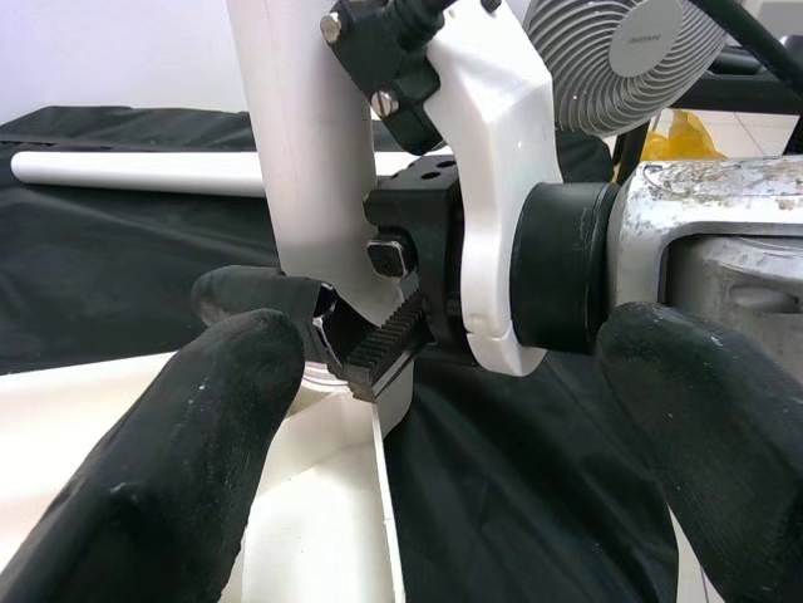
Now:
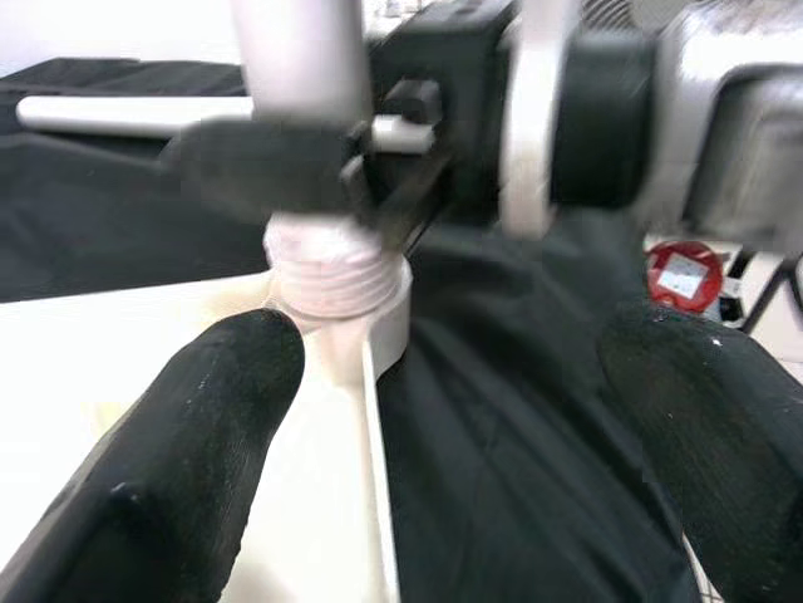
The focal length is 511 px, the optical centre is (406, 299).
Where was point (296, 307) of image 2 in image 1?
hidden
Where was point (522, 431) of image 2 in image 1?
[515, 506]
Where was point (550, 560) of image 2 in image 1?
out of view
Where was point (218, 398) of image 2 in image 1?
on the gripper
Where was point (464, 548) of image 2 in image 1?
out of view
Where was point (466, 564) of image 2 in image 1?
out of view
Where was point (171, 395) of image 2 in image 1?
on the gripper
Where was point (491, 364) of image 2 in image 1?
[482, 434]
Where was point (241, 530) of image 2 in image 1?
on the gripper
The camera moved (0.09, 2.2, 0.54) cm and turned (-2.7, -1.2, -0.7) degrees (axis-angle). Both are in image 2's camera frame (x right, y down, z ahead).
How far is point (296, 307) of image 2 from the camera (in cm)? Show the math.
Match in image 1: hidden, so can't triangulate
Estimated depth ≈ 19.9 cm
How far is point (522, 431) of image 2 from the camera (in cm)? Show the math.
Match in image 1: (515, 506)
Lens distortion: small
With the camera's turn undone = (515, 506) rotated by (2.7, 1.2, 0.7) degrees = (522, 481)
Disparity in y = 481 − 431 = 50 px
Pixels from centre = 481 − 299 = 182 px
Depth = (focal length × move down − pixels from centre × move ahead) ÷ disparity = (511 × 2.2 − 182 × 0.54) ÷ 50 = (1124.2 − 98.28) ÷ 50 = 1025.92 ÷ 50 = 20.5 cm
